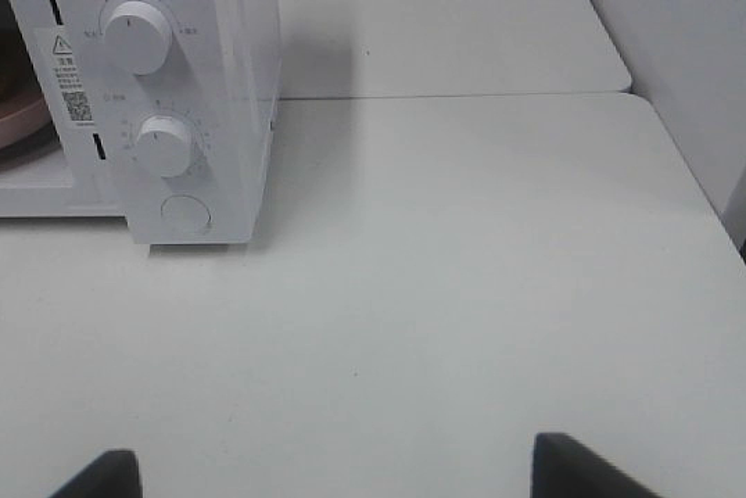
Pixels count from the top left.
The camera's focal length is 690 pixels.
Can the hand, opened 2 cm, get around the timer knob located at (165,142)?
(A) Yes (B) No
(B) No

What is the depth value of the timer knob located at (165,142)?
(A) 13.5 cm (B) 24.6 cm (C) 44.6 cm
(C) 44.6 cm

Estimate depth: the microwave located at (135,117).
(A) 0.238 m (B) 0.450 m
(B) 0.450 m

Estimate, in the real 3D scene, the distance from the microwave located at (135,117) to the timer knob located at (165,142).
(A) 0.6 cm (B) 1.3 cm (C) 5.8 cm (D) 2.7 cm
(D) 2.7 cm

